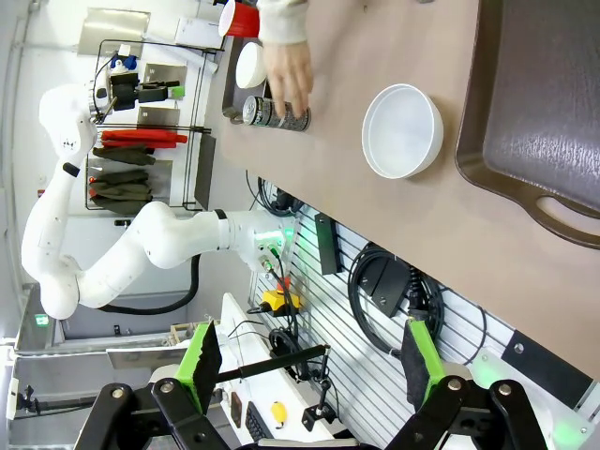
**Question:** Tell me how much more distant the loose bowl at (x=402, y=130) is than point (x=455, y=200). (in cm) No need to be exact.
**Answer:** 6 cm

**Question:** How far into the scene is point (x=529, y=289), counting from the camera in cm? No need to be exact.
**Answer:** 29 cm

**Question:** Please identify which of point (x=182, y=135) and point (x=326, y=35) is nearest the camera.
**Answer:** Point (x=326, y=35)

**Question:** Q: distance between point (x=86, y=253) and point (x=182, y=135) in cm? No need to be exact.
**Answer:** 190 cm

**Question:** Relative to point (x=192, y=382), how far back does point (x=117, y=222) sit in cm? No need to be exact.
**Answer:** 363 cm

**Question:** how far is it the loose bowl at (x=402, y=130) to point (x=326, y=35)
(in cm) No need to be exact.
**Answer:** 27 cm

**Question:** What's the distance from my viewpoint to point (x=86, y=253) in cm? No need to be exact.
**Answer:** 366 cm

